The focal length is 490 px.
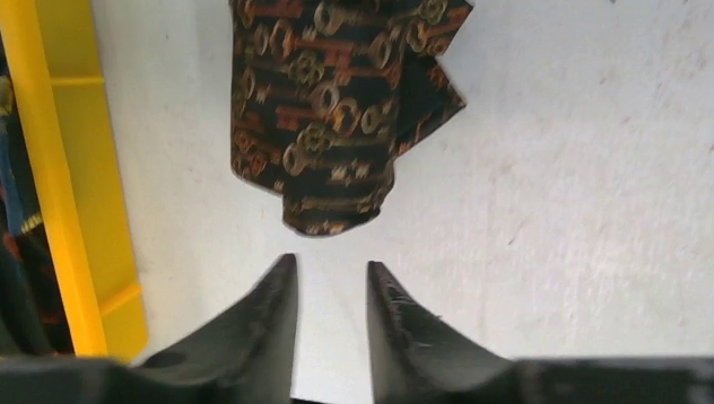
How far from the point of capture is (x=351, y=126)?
17.4cm

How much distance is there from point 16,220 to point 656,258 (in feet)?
0.956

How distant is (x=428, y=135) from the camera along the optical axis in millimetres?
232

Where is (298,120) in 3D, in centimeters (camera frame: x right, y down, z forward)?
(-2.1, -2.9, 17.4)

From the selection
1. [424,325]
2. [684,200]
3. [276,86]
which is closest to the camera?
[424,325]

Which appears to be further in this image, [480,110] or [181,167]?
[181,167]

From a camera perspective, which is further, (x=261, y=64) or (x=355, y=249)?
(x=355, y=249)

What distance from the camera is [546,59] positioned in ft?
0.711

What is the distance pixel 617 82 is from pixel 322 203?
0.452ft

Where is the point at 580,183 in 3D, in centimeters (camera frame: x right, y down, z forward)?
(10.2, -0.8, 22.6)

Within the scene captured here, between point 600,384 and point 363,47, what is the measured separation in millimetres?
150

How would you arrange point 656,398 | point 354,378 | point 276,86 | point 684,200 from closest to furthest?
point 656,398 → point 276,86 → point 684,200 → point 354,378

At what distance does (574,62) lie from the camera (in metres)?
0.214

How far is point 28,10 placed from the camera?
0.208 meters

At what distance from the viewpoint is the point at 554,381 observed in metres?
0.034

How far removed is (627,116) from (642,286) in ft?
0.262

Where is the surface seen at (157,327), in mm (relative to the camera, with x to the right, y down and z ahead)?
(-131, 82, 309)

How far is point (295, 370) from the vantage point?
8.6 cm

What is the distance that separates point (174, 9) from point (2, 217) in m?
0.141

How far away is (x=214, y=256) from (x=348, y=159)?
14.3 cm

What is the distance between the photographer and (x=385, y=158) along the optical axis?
0.188 m

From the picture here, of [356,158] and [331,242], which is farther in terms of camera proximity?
[331,242]

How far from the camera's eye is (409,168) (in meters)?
0.243
